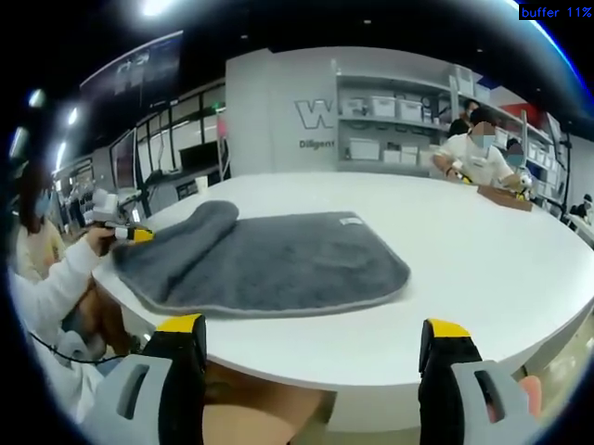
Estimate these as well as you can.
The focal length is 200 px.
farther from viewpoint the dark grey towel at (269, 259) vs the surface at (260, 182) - the surface at (260, 182)
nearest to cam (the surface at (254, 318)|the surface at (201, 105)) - the surface at (254, 318)
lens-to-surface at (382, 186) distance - 33.6 inches
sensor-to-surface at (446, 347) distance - 2.7 inches
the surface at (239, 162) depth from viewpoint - 109.0 inches
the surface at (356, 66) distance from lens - 80.2 inches
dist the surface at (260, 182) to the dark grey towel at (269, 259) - 31.5 inches
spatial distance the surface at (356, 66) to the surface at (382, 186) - 98.4 inches
